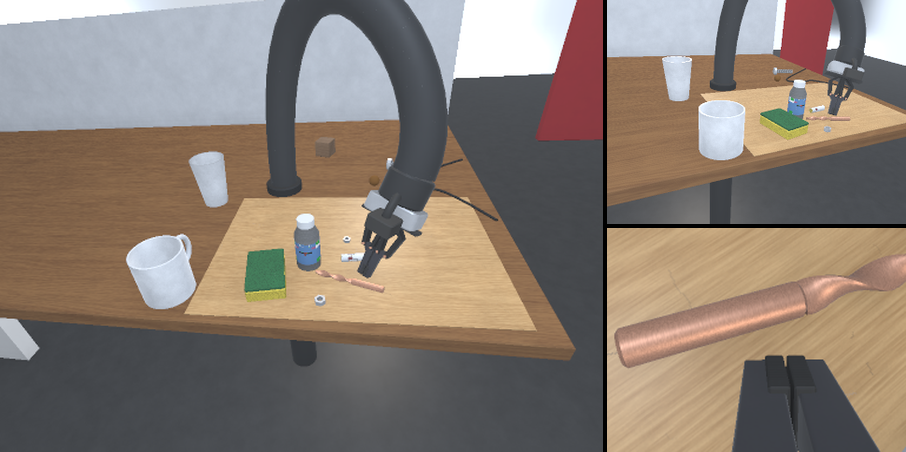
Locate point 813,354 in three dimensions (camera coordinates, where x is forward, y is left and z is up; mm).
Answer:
(117, -18, -5)

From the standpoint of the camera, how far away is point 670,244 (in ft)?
0.363

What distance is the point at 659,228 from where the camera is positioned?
0.111 metres

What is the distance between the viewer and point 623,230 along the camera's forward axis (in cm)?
10.8

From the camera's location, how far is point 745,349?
112mm

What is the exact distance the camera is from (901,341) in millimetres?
123

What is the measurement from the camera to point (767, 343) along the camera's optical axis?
114 millimetres

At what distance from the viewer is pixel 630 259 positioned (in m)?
0.108

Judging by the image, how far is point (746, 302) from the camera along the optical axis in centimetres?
10.3

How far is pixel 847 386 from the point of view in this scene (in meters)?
0.118
